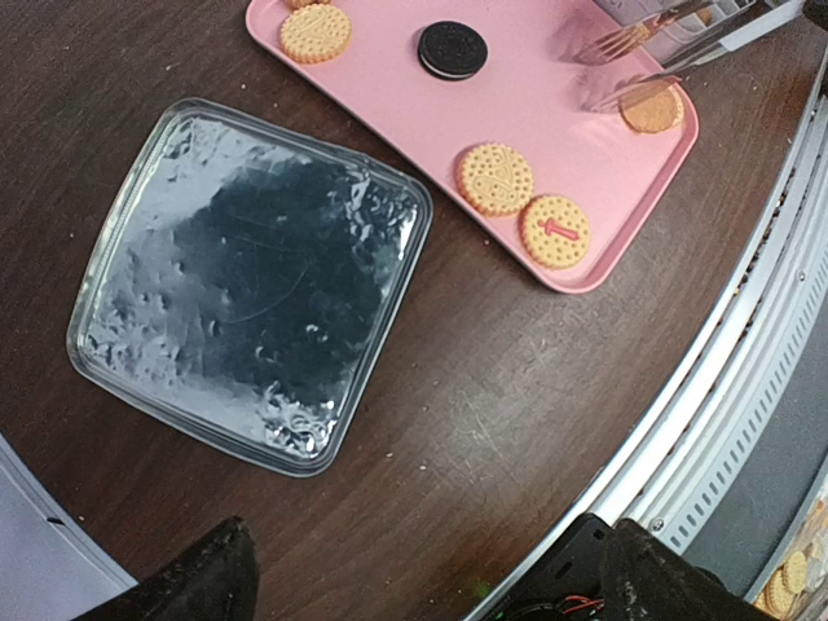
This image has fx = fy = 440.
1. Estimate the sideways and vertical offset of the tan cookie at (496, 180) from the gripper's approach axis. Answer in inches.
It's 1.5 in right and 2.4 in up.
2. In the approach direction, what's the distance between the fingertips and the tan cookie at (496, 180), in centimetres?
Around 20.3 cm to go.
